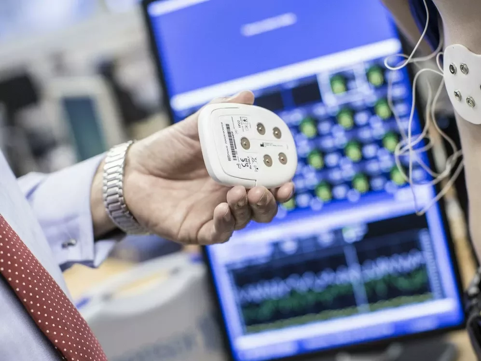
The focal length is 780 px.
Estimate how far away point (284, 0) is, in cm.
93.3
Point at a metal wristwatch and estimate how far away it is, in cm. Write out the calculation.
Position in the image: (118, 191)
Edges: (112, 147), (127, 233)
Size in the image = √((127 - 112)² + (233 - 147)²) = 87 px
Real size ≈ 8.3 cm
Depth = focal length × real size / size in the image = 780 × 8.3 / 87 = 74.4 cm
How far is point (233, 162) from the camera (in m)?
0.64
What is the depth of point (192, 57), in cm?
96.7
